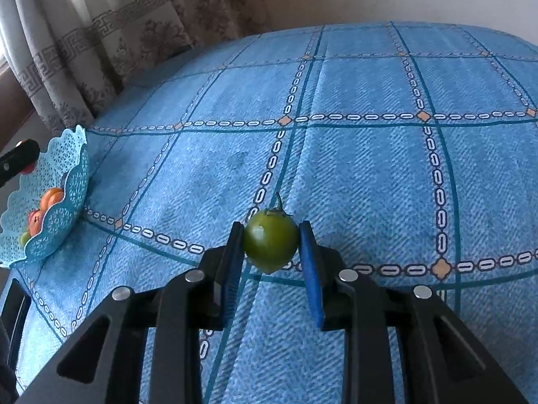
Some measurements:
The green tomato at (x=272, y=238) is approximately 2.8cm in width.
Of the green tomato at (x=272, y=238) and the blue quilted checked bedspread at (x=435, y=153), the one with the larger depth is the blue quilted checked bedspread.
